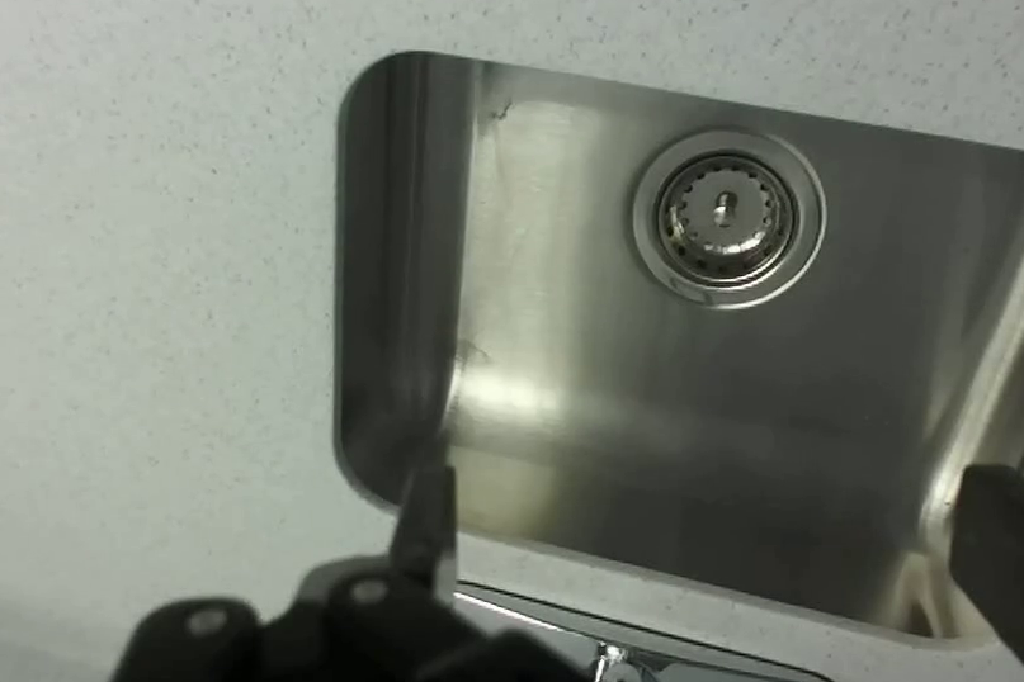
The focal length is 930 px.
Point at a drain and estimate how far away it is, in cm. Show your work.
Location: (727, 195)
Endpoints: (633, 218), (821, 218)
Apparent size = 821 − 633 = 188 px
Actual size ≈ 11.4 cm
Depth = focal length × actual size / apparent size = 930 × 11.4 / 188 = 56.4 cm
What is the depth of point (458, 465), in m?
0.646
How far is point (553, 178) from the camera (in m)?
0.591
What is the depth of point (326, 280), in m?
0.482
